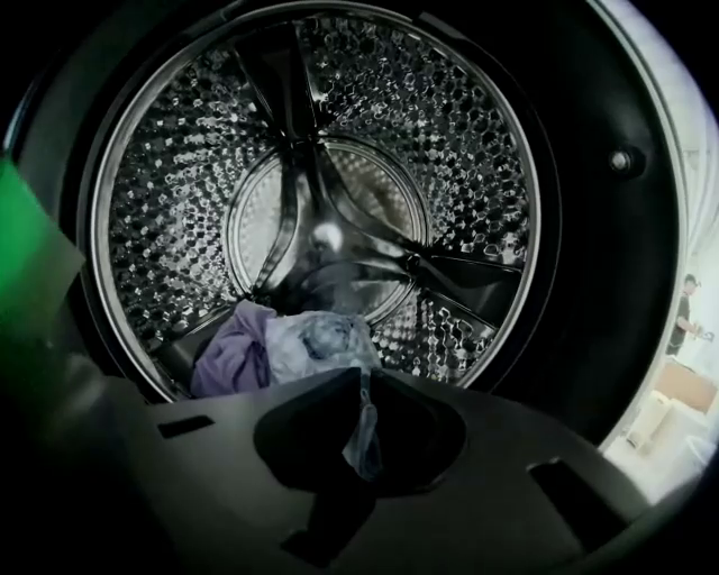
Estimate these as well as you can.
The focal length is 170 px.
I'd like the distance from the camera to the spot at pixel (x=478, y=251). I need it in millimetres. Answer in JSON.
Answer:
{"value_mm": 259}
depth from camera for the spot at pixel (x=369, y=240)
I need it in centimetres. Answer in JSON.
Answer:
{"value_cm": 43.9}
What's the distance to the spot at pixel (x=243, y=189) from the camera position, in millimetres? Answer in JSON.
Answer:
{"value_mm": 350}
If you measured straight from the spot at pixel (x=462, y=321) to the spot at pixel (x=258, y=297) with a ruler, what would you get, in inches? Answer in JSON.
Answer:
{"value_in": 18.9}
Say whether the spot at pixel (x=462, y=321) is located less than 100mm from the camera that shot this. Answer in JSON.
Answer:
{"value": false}
